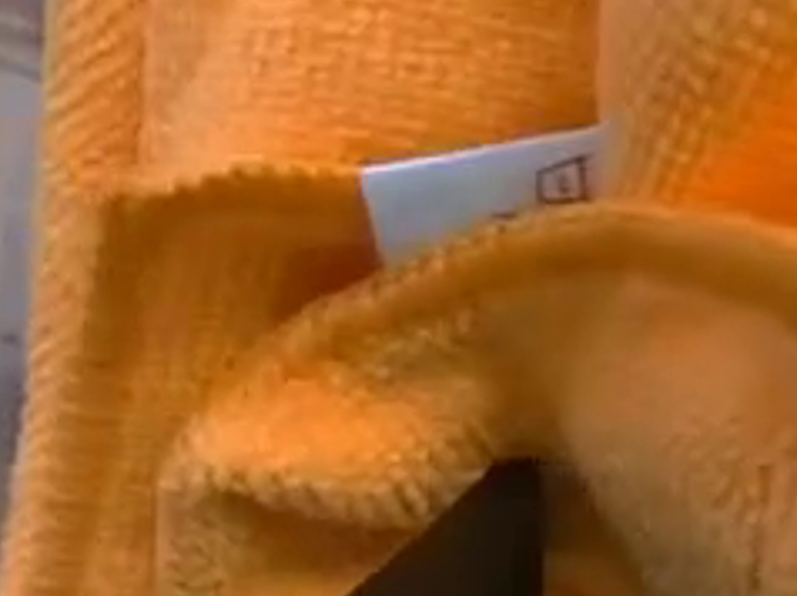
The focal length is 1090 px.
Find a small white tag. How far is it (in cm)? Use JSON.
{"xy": [443, 195], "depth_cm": 9.8}
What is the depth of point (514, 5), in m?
0.098
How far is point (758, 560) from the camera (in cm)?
7.8
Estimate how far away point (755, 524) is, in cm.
7.9
